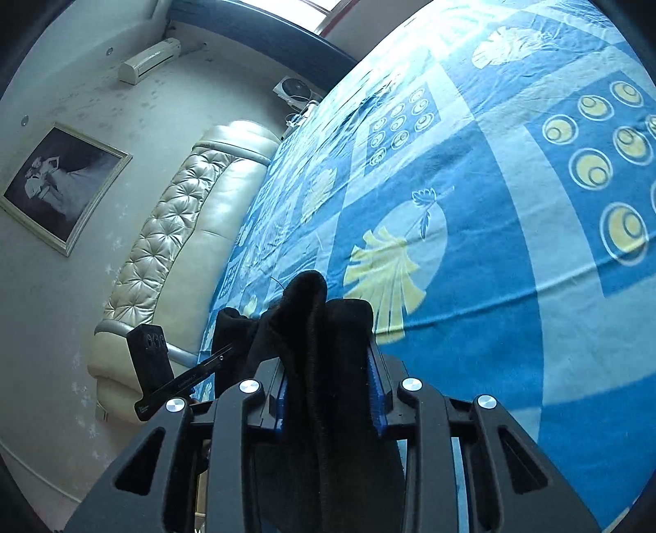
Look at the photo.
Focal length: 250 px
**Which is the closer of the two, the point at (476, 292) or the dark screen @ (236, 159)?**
Not in this picture

**Let me know the depth of the padded cream headboard @ (184, 229).**
116.2 centimetres

